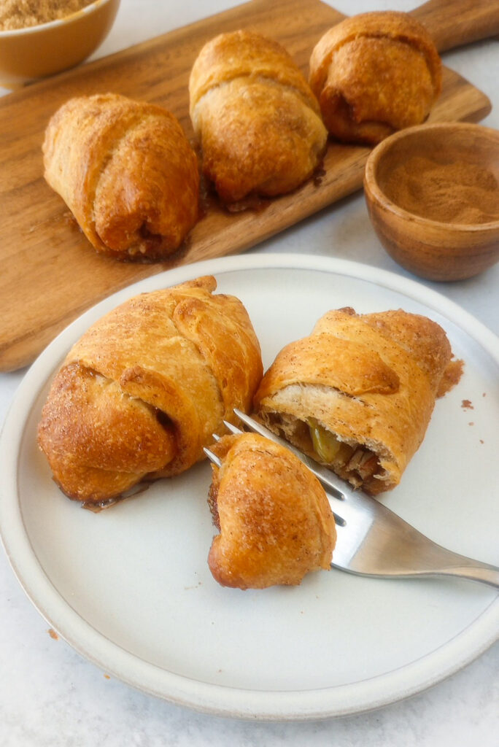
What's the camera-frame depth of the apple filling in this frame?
Around 410 mm.
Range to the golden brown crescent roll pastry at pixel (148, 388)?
Looks like 389 mm.
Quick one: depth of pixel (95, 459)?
About 392 mm.
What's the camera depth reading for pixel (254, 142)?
Looks like 513 mm.
